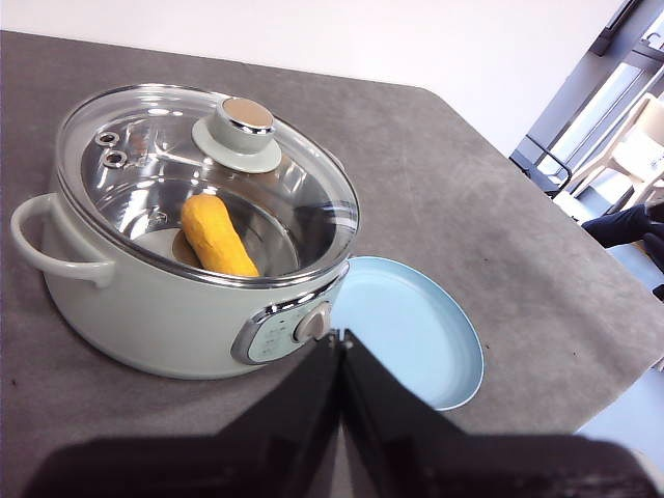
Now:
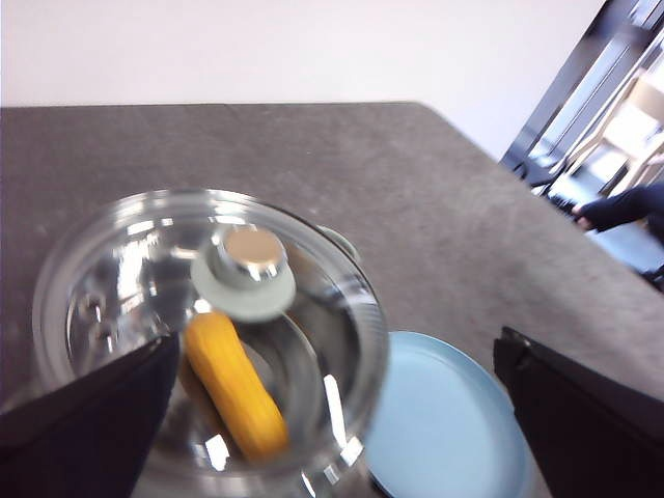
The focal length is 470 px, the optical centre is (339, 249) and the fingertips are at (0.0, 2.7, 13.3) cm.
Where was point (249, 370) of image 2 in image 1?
[236, 237]
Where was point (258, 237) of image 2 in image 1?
[253, 107]
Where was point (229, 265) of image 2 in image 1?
[225, 118]
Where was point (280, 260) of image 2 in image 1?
[270, 127]
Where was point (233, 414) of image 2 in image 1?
[218, 266]
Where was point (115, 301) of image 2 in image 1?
[126, 152]
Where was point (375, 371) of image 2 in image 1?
[343, 248]
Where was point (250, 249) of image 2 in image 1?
[245, 113]
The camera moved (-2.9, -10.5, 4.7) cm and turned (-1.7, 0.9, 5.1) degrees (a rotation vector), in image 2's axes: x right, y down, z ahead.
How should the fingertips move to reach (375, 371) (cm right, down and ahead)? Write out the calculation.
Match in image 1: (343, 248)
Lens distortion: small
With the camera's turn undone = (343, 248) rotated by (1.7, -0.9, -5.1) degrees = (335, 234)
Shift in y = 234 - 371 = -137 px
Pixels from centre = 234 - 249 = -15 px
Depth = (focal length * move down - pixels from centre * move ahead) / shift = (470 * (-10.5) - (-15) * 4.7) / (-137) = (-4935 - (-70.5)) / (-137) = -4864.5 / (-137) = 35.5 cm
Right of the camera = (x - centre x) * depth / focal length = (375 - 339) * 35.5 / 470 = 2.7 cm
Down from the camera = (y - centre y) * depth / focal length = (371 - 249) * 35.5 / 470 = 9.2 cm
From the fingertips = (right, down, depth) - fingertips = (2.7, 9.2, 35.5) - (0.0, 2.7, 13.3) = (2.7, 6.5, 22.2) cm
Between the fingers? no
